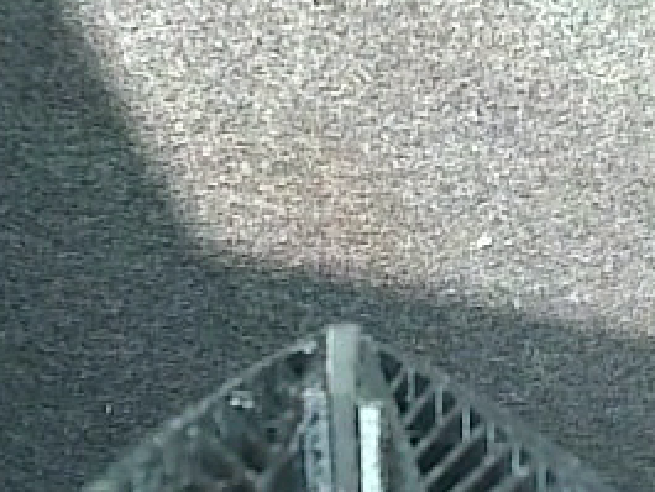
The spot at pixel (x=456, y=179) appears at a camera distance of 20.7 cm.
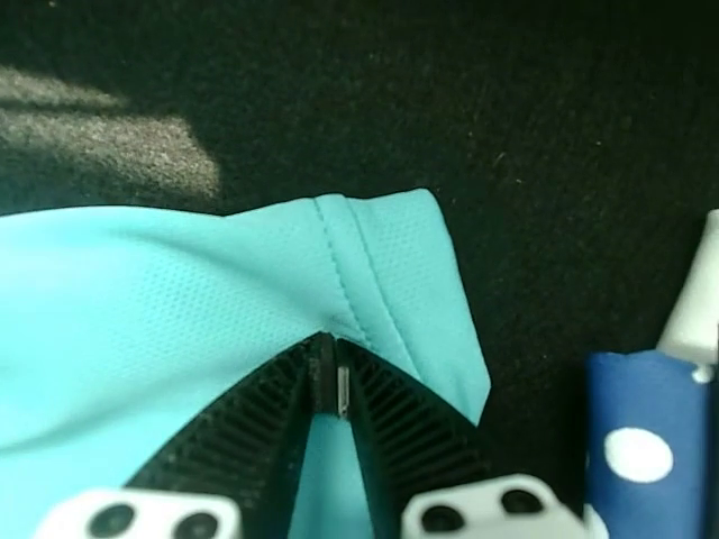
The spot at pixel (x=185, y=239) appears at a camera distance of 12.1 cm.
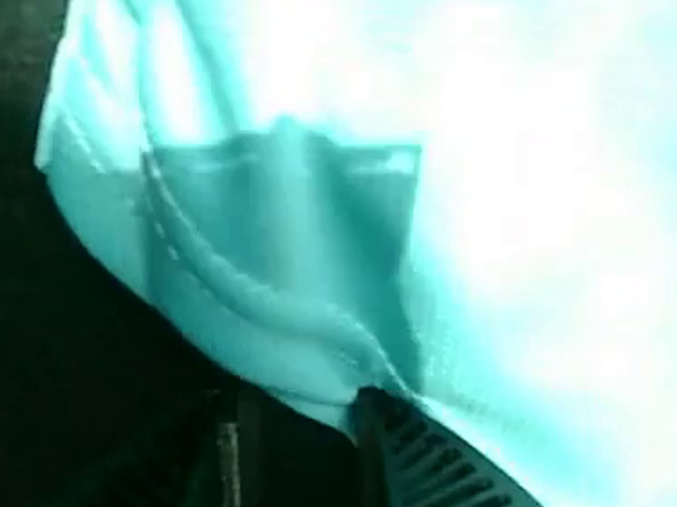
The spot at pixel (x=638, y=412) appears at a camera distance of 14.1 cm.
